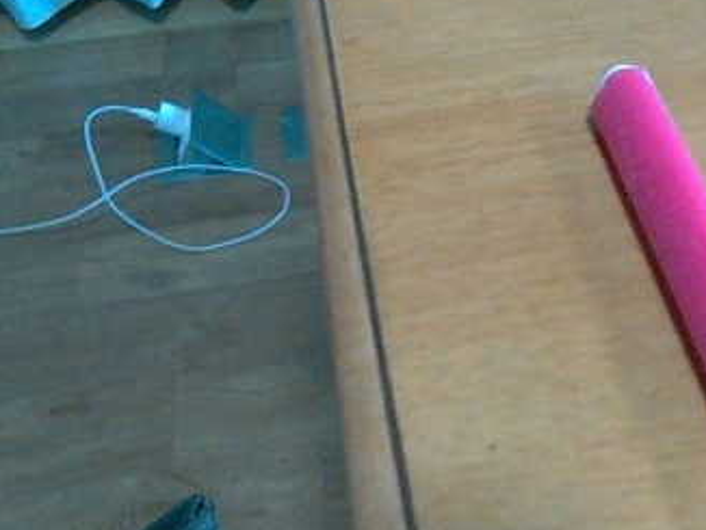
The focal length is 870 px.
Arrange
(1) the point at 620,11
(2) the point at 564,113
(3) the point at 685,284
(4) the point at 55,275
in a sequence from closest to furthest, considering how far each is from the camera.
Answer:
(3) the point at 685,284 < (2) the point at 564,113 < (1) the point at 620,11 < (4) the point at 55,275

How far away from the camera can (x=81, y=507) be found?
78.1cm

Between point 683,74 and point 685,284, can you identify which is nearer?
point 685,284

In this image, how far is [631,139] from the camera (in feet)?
0.642

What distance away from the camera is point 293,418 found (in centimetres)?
81.8

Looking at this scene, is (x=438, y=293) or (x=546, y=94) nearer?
(x=438, y=293)

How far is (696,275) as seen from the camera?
0.533 ft

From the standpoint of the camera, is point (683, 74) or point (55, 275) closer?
point (683, 74)

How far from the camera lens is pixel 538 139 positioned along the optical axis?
0.218 m

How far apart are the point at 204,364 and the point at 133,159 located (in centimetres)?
36.7

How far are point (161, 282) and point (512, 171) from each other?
805 millimetres

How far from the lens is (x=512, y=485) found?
0.145 meters

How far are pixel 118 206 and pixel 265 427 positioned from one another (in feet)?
1.276

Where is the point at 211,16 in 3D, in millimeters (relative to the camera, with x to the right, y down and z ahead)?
(-210, -377, 1412)

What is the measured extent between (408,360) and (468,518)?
0.038 m

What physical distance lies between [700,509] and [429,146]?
117mm

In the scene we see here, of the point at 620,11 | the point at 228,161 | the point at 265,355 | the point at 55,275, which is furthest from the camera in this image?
the point at 228,161

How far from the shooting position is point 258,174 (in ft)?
3.581

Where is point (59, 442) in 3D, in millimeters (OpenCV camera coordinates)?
(-271, 167, 839)

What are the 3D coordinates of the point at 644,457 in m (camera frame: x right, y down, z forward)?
(0.051, 0.034, 0.145)

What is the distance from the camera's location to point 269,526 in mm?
738

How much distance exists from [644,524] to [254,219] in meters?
0.916

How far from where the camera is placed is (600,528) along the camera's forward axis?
0.448ft
